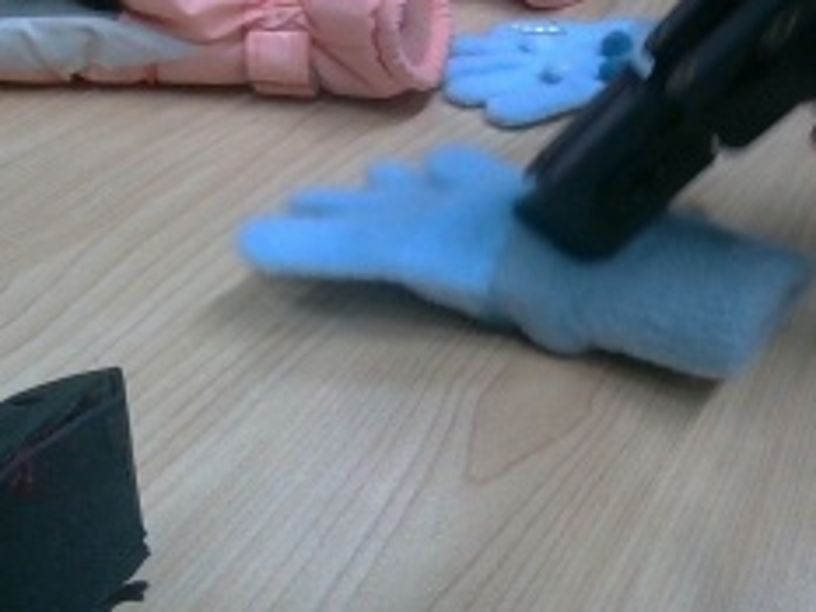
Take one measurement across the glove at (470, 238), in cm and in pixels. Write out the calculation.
Actual size ≈ 12.5 cm
Edge pixels: (299, 192), (779, 322)
Size in pixels = √((779 − 299)² + (322 − 192)²) = 497 px
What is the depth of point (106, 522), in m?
0.08
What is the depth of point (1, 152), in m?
0.24
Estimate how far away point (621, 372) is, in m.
0.18
